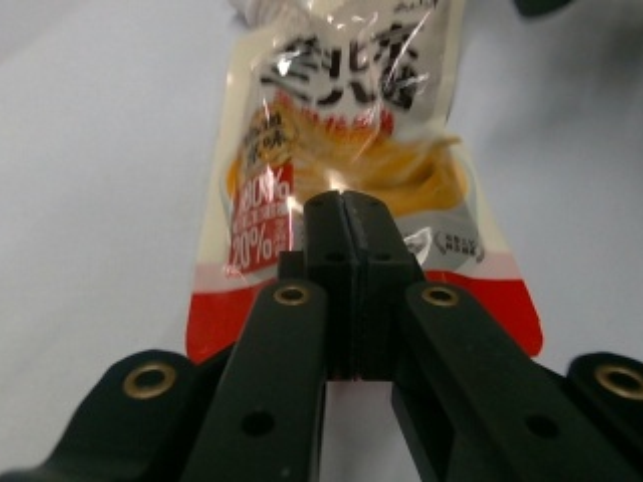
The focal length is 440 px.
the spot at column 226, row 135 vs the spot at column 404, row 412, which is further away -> the spot at column 226, row 135
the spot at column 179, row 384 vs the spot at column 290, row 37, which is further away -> the spot at column 290, row 37
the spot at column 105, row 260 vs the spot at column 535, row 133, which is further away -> the spot at column 535, row 133
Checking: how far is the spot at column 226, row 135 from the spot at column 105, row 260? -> ~59 mm
